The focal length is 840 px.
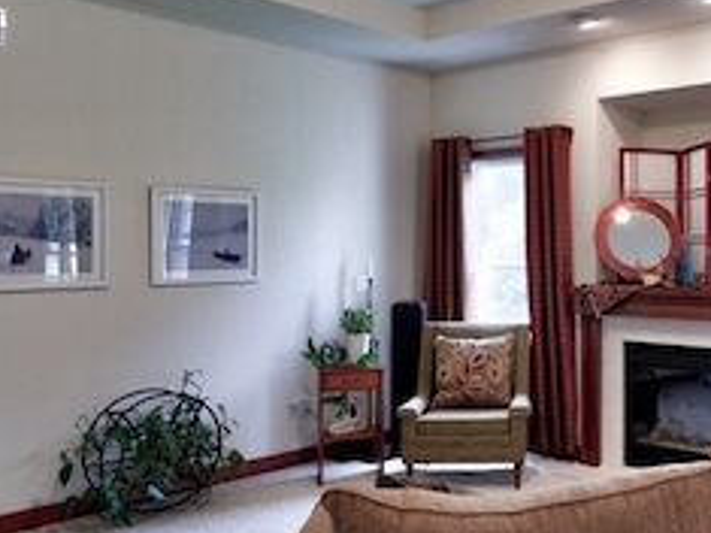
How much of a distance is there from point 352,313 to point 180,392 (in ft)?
3.36

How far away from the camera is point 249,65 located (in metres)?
5.31

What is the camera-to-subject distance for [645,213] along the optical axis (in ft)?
15.4

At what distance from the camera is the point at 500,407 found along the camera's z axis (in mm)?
4766

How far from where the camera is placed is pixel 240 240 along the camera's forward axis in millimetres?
5282

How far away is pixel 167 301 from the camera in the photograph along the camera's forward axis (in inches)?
199

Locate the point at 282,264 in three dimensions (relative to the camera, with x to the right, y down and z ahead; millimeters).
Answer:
(-381, -10, 5483)

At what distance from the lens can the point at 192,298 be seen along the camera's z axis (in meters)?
5.14

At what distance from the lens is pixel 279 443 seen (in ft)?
18.0

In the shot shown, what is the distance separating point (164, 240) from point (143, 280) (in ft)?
0.77

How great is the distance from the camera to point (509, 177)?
5.70m

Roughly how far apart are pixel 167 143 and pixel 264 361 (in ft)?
4.51

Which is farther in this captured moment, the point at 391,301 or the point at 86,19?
the point at 391,301

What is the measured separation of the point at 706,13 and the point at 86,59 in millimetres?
3188

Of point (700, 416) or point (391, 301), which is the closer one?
point (700, 416)

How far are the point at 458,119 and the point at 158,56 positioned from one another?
1.94m

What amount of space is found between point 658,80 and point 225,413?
315cm

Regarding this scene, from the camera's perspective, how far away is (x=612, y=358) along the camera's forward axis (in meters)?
4.90

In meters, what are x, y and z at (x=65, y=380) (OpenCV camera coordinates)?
(-1.34, 0.56, 4.74)

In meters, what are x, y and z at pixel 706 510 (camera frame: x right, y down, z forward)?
(0.61, 0.43, 1.38)

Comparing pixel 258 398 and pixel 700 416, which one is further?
pixel 258 398
